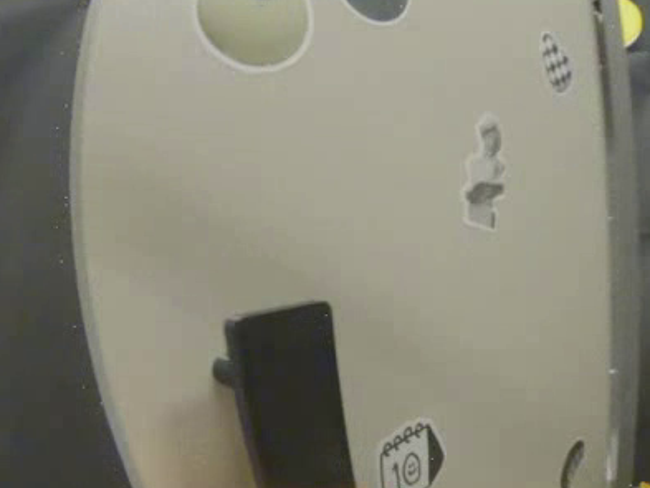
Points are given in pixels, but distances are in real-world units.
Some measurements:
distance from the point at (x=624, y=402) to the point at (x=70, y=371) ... 119 centimetres.
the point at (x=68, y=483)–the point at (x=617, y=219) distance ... 133 centimetres.
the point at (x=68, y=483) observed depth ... 108 centimetres.
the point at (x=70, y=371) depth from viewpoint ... 114 centimetres.
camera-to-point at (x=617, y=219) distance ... 36 centimetres.
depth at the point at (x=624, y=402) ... 35 centimetres.
